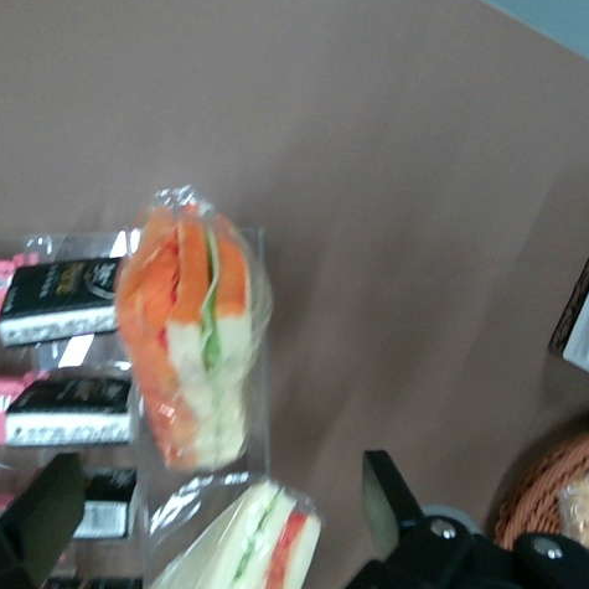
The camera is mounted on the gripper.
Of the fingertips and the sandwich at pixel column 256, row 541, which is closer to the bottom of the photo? the sandwich at pixel column 256, row 541
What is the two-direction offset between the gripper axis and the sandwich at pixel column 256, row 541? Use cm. 0.9cm right and 9.7cm down
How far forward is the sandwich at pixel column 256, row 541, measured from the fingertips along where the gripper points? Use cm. around 9.6cm
